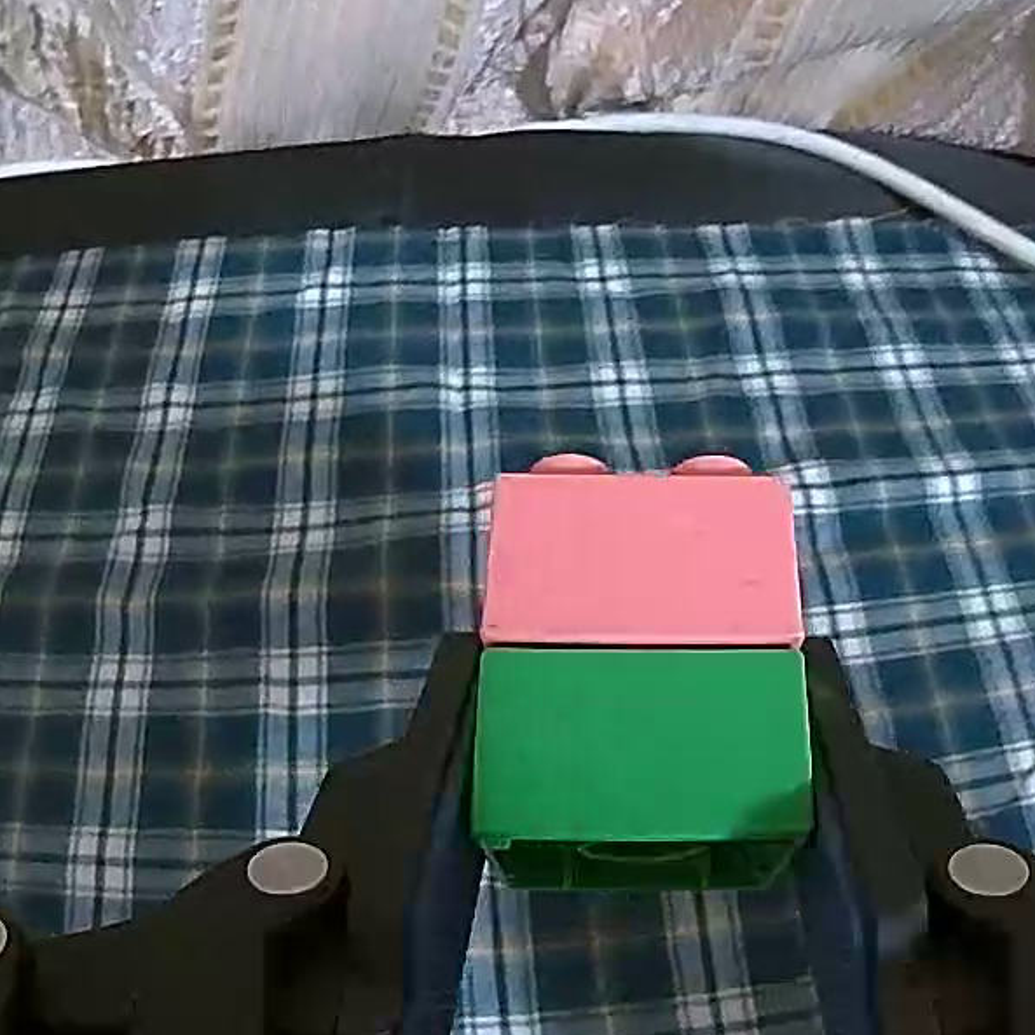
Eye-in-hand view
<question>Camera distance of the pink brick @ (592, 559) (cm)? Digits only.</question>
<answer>10.7</answer>
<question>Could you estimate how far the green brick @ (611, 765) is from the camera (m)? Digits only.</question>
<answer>0.095</answer>
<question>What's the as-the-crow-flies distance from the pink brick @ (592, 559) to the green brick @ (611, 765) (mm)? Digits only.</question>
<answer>21</answer>
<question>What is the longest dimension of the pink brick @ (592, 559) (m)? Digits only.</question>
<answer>0.031</answer>
